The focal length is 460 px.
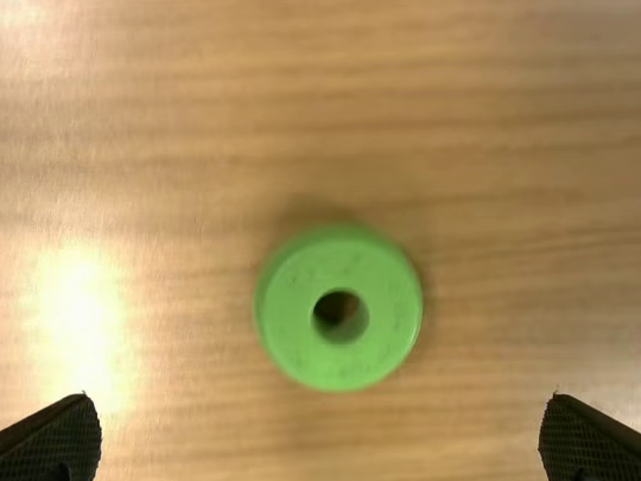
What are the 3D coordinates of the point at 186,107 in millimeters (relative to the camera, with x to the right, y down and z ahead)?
(-43, -43, 148)

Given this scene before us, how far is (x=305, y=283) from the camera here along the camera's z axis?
0.451 feet

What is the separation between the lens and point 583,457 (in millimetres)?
78

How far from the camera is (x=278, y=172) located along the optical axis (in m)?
0.153

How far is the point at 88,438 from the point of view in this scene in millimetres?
90

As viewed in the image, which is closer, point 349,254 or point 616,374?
point 349,254

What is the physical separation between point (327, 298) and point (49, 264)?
0.094 m

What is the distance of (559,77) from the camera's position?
0.154 m

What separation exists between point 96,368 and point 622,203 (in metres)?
0.194

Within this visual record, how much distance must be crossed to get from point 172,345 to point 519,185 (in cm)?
13.2

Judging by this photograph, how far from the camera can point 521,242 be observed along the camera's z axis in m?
0.161

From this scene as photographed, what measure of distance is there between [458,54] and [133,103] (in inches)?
4.17

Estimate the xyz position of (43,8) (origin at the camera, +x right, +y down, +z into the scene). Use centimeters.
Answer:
(-8.5, -7.1, 14.1)

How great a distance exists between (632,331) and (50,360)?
210 mm

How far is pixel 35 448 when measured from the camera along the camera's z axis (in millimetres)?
74

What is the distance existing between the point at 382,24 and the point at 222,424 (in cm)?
14.8

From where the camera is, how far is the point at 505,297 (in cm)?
16.4

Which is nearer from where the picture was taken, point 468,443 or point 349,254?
point 349,254

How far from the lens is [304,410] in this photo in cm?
16.6

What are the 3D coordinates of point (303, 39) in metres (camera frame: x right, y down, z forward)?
(-0.005, -0.064, 0.147)
